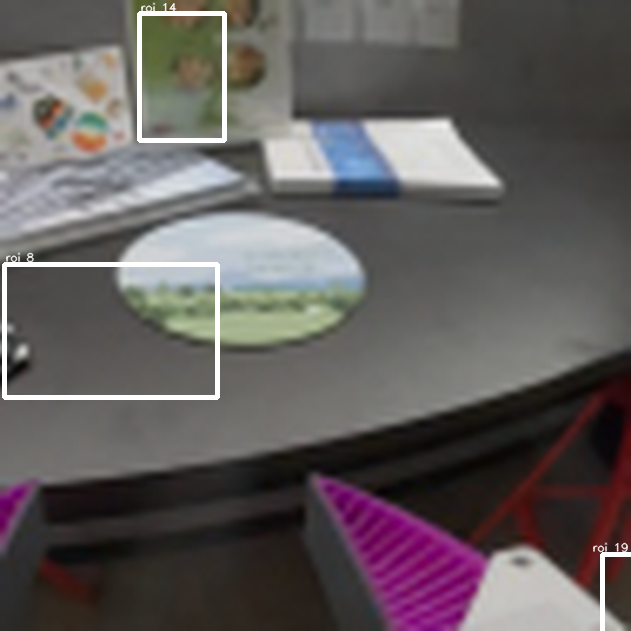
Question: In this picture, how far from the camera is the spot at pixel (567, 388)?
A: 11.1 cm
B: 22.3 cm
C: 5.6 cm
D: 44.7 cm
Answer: D

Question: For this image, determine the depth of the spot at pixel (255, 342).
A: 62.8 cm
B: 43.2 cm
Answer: B

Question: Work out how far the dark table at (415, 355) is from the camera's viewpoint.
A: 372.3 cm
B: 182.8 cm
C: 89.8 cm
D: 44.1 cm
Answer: D

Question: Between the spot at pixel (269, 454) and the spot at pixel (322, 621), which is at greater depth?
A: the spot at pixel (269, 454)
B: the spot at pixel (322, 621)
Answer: B

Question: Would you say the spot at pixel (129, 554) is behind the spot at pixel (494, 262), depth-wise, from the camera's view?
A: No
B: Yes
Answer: B

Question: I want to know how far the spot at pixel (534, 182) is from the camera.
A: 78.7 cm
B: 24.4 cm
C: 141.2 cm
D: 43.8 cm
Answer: A

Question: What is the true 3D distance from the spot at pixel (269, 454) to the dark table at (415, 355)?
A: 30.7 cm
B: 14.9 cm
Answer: B

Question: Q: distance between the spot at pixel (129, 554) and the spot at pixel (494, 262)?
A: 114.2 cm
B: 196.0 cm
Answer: A

